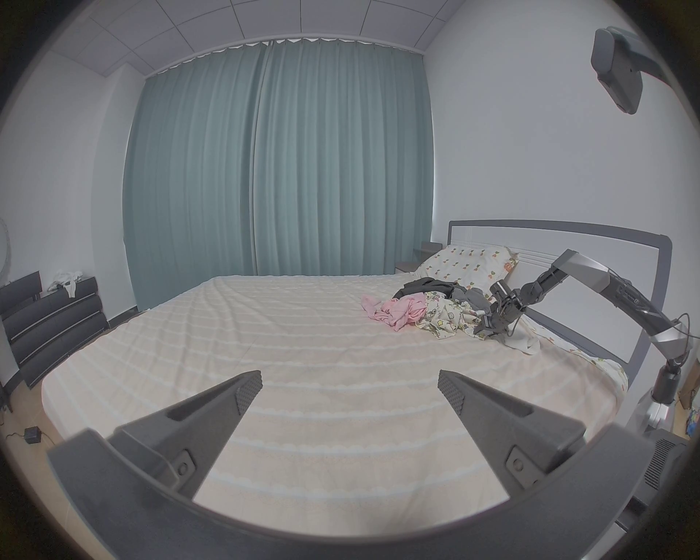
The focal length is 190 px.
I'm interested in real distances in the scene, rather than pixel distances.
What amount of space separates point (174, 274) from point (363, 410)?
83.88 inches

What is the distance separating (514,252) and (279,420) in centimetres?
118.7

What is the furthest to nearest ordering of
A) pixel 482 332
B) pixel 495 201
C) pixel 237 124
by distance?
pixel 237 124 → pixel 495 201 → pixel 482 332

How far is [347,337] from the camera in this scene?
2.031 ft

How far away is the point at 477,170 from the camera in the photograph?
105.4cm

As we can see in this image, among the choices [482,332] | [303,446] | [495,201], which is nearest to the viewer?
[303,446]

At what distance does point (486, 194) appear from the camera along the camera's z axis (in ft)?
3.290

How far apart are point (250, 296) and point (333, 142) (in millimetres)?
1420

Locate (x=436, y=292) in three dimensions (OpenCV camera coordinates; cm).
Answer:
(38.0, 5.8, 78.0)

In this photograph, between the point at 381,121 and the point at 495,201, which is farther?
the point at 381,121

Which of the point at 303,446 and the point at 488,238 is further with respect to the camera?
the point at 488,238

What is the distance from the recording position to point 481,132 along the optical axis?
36.34 inches

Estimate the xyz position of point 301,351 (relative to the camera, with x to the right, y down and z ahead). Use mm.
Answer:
(-141, 213, 534)

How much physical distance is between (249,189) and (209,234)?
546 mm

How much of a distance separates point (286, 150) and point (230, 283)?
1190mm

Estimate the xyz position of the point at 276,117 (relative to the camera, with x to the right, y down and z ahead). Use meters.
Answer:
(-0.639, -1.419, 1.276)

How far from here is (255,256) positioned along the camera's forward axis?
156.7 centimetres

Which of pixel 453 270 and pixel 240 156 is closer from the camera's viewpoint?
pixel 453 270

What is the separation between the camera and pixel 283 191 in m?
1.474

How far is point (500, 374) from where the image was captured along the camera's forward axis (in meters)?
0.385

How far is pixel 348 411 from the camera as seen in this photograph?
0.335m

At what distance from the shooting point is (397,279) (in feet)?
4.322

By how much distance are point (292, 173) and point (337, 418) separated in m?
1.686
